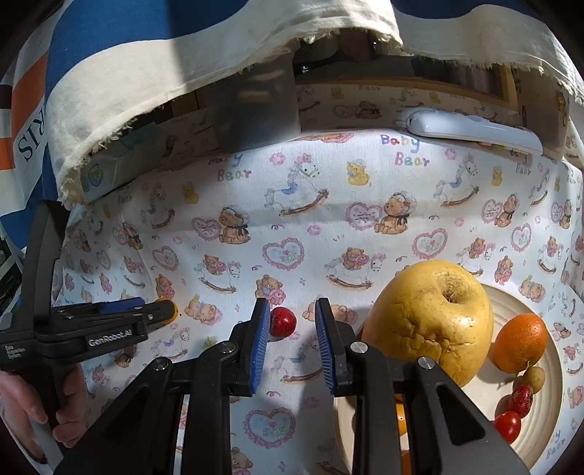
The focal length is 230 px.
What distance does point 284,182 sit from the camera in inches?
6.17

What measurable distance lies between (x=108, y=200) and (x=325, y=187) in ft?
0.767

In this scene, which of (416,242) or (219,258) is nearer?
(416,242)

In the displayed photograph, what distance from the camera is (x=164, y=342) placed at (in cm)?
19.0

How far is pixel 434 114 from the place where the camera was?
0.121 metres

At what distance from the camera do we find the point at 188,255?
20.9 cm

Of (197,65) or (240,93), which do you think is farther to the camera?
(240,93)

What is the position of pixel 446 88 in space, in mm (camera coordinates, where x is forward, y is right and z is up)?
(194, 213, 217)

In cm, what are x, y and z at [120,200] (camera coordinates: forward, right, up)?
(18.4, -18.2, 4.9)

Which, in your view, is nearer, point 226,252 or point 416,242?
point 416,242

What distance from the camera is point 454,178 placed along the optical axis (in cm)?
13.5

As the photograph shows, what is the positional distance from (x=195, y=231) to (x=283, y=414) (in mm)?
169

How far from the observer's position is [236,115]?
0.492 feet

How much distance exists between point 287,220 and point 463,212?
0.154m

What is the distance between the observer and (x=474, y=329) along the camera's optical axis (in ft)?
0.250

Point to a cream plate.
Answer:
(550,371)

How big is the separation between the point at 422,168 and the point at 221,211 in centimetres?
16.0

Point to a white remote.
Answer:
(470, 129)

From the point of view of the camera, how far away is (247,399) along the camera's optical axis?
5.41 inches

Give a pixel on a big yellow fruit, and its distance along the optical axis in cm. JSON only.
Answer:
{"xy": [431, 317], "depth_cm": 8.7}

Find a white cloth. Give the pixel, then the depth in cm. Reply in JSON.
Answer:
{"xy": [327, 204], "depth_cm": 16.3}
